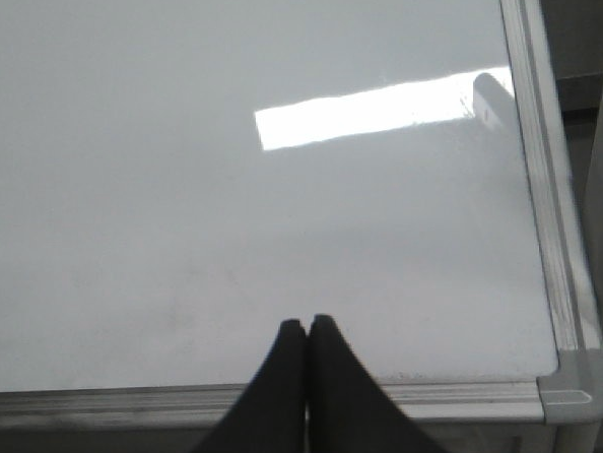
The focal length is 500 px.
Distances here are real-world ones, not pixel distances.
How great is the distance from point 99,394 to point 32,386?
0.04 meters

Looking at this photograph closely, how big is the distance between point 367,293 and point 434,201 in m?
0.06

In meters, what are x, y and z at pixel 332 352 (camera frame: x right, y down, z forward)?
(0.006, 0.024, 0.095)

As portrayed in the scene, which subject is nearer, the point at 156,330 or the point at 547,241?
the point at 547,241

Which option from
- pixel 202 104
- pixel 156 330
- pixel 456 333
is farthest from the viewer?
pixel 202 104

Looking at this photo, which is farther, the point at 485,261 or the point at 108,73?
the point at 108,73

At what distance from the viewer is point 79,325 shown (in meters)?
0.27

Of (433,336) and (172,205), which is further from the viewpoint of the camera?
(172,205)

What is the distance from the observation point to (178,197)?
0.927ft

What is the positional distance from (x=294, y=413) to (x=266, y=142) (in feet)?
0.73

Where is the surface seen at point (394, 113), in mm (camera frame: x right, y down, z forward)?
(52, -63, 277)

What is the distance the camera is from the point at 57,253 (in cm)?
28.2

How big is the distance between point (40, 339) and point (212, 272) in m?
0.10

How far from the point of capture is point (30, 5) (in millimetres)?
317

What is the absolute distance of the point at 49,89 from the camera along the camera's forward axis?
1.000ft

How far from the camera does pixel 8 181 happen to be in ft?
0.97

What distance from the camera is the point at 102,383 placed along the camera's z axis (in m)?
0.26

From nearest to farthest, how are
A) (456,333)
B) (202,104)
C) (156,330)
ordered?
(456,333), (156,330), (202,104)

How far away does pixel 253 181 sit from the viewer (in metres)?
0.28

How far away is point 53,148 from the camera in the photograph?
29.7 cm

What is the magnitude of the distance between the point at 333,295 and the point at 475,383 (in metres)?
0.08

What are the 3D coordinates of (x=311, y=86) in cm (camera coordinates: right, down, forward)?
(0.6, -8.1, 28.8)

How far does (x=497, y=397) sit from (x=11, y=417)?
0.24 metres
